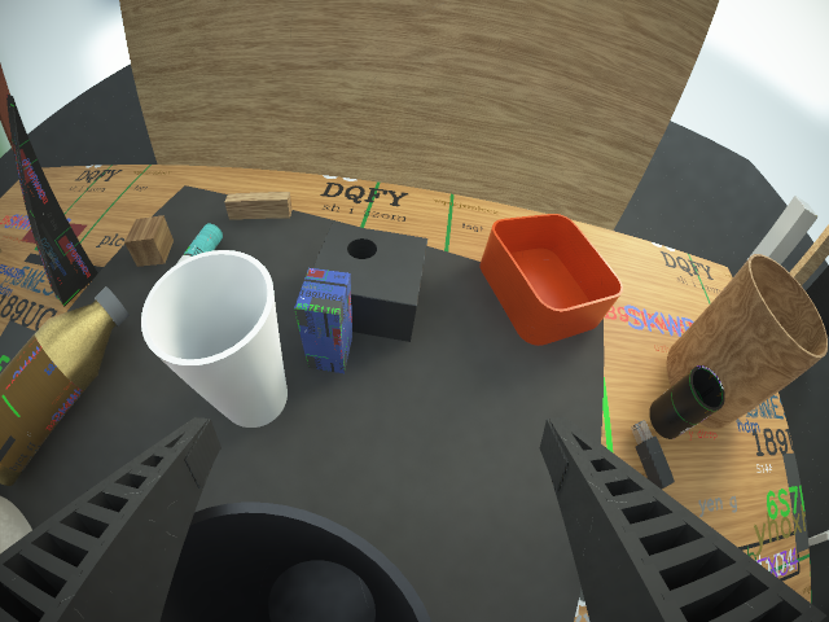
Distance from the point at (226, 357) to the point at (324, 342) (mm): 86
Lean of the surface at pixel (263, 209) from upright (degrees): 0
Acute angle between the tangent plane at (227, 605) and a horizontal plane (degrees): 83
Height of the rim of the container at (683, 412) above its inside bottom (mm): 51
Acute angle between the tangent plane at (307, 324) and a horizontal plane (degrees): 90
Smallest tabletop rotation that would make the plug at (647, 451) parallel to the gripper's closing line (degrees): 78
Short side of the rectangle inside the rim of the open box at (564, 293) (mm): 84
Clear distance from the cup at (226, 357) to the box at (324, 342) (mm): 12
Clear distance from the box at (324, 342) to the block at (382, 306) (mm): 4
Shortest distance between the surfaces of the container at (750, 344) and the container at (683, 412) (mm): 5
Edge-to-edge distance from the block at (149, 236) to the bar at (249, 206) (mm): 60
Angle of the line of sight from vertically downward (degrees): 38
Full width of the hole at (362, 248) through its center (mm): 22
